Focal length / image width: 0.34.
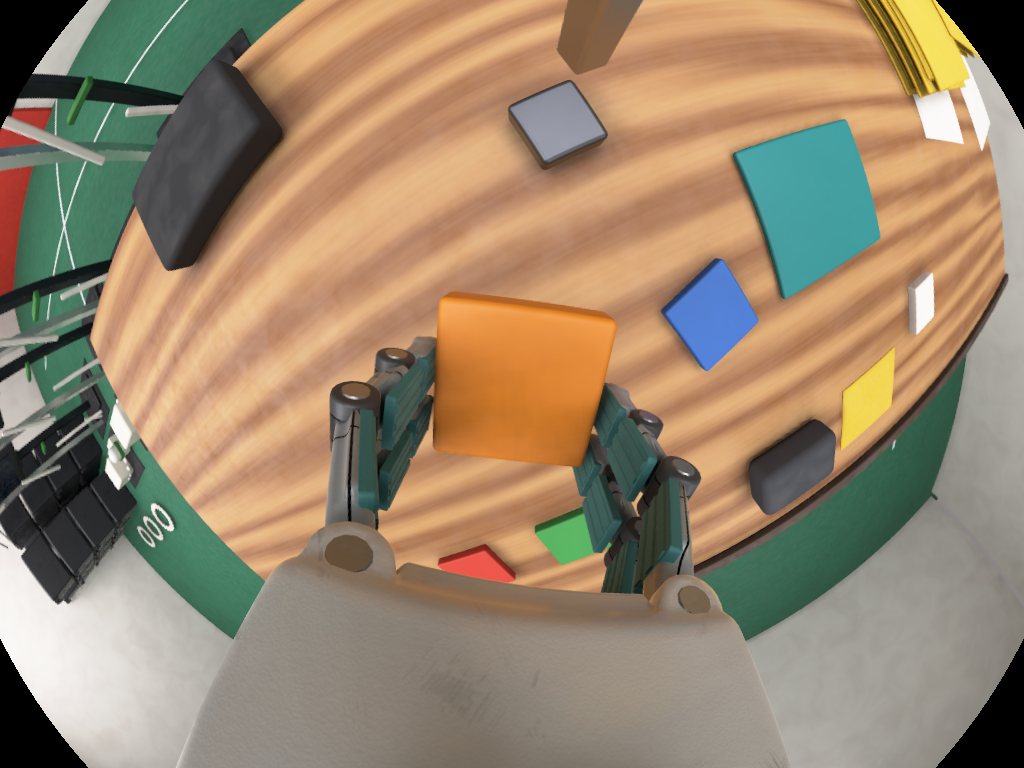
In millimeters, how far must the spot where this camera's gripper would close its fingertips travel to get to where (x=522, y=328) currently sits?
43

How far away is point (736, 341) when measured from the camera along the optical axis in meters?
0.288

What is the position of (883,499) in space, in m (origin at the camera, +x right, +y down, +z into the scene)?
(3.060, 0.951, 1.517)

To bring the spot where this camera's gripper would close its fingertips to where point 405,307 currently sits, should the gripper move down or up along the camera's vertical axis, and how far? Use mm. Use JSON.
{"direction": "up", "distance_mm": 87}

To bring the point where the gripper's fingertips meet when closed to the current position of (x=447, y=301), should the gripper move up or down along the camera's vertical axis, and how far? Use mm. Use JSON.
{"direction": "up", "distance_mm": 48}

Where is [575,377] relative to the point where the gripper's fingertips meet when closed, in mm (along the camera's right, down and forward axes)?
(25, -20, -12)

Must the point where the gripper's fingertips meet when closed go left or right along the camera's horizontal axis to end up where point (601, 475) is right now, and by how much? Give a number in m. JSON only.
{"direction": "right", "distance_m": 0.037}

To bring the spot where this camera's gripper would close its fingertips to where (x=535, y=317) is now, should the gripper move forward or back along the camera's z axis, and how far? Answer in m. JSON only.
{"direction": "back", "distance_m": 0.021}

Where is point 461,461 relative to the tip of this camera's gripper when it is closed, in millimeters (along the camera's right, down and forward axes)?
(-54, 66, 215)

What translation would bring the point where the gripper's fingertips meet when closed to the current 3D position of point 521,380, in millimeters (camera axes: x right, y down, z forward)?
(4, -19, -11)

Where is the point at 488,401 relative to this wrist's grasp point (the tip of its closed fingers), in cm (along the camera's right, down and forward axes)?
(-0.9, -1.0, -0.7)

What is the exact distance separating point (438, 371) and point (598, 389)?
0.065 m

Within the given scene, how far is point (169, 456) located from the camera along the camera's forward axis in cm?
39.2

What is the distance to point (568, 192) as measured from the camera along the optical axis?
256 millimetres

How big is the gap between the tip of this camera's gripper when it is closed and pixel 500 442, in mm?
10

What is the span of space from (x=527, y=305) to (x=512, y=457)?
0.219 feet

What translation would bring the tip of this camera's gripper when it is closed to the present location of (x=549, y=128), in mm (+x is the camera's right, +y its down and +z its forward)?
(28, -210, 62)

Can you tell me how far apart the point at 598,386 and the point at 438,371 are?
0.065 metres

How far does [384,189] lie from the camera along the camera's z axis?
0.254 metres

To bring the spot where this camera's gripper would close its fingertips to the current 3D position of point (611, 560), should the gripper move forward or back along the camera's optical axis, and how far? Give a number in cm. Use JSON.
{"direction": "back", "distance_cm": 3.6}
